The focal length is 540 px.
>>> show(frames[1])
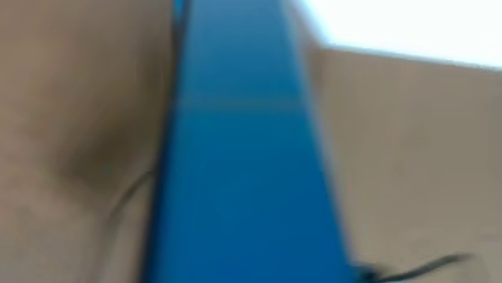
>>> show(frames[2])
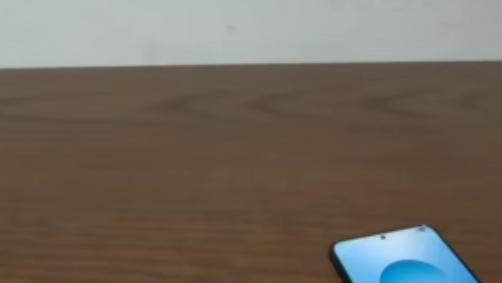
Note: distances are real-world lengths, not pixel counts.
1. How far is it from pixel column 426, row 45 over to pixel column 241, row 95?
231 mm
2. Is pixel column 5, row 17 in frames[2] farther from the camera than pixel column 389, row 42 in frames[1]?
no
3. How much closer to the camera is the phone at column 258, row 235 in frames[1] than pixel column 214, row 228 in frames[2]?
292 mm
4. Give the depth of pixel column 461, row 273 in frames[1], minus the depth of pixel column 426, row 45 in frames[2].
312 mm
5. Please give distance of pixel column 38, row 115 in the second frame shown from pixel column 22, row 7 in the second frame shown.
139 mm
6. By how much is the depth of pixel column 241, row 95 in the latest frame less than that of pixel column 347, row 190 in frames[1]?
477 mm
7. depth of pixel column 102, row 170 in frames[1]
446 mm
